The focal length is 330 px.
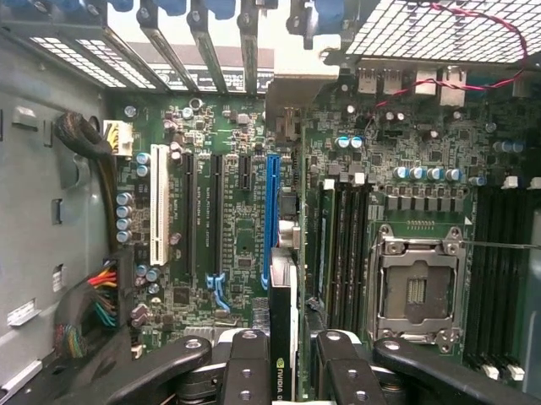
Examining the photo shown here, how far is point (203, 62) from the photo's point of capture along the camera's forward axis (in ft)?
0.583

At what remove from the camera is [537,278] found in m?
0.257

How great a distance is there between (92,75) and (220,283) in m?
0.158

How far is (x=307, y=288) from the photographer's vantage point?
0.254m

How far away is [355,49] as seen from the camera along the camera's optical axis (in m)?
0.198

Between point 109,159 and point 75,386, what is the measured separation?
14.0 cm

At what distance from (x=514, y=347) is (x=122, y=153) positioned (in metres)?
0.334

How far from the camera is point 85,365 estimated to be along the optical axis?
0.578 ft

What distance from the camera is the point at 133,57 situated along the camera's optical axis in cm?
17.1

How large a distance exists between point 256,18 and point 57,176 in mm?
140

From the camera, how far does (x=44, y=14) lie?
13.1 cm

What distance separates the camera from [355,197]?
24.6cm

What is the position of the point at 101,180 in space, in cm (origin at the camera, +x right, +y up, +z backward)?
(-12.0, 1.8, -23.5)

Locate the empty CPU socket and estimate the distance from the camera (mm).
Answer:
[418, 291], 259 mm

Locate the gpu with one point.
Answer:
(282,337)

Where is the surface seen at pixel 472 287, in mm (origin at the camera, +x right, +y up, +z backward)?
(161, -64, -261)

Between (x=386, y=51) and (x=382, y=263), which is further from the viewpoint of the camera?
(x=382, y=263)

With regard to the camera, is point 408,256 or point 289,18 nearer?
point 289,18
